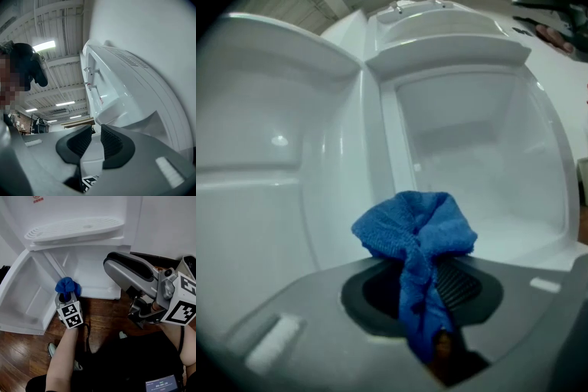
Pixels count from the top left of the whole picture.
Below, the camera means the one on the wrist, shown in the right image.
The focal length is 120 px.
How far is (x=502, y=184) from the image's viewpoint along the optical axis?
0.743 feet

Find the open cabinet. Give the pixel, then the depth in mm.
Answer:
(487, 154), 238 mm

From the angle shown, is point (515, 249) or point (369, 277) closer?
point (369, 277)

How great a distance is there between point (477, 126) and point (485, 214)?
0.251 m

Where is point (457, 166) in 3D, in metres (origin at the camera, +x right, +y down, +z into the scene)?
(0.172, -0.080, 0.270)

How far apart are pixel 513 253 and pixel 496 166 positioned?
28.9 centimetres

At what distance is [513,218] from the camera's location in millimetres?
221

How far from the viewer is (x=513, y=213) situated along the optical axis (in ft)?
0.721

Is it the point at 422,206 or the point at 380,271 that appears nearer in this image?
the point at 380,271

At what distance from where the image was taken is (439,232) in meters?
0.083

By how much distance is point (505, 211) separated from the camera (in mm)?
230

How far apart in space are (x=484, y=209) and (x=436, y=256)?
273 millimetres

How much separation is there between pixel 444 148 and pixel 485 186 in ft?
0.505

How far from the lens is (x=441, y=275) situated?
80 mm

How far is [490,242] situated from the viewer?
0.248 m

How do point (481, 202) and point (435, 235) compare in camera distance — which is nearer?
point (435, 235)

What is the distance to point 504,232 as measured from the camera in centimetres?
23.2

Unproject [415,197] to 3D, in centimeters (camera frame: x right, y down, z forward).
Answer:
(2.0, 0.1, 9.6)
